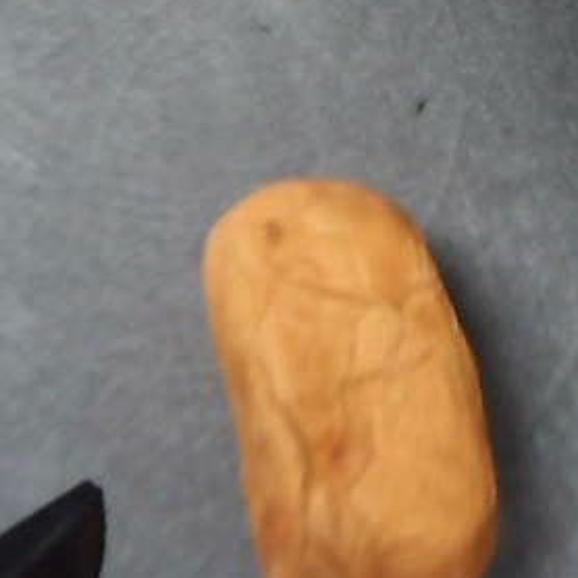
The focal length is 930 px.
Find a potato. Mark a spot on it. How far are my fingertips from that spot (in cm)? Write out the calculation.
Where the fingertips would meet: at (356, 510), depth ~ 12.3 cm
Potato: at (348, 366), depth ~ 17.2 cm
Ahead = object depth - fingertip depth = 17.2 - 12.3 = 4.9 cm
Right of the fingertips ~ -0.1 cm
Down from the fingertips ~ -1.5 cm
Straight-line distance = sqrt(ahead**2 + right**2 + down**2) = sqrt(4.9**2 + (-0.1)**2 + (-1.5)**2) = 5.1 cm
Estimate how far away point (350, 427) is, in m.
0.169
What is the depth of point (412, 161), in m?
0.236
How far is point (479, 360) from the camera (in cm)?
22.2
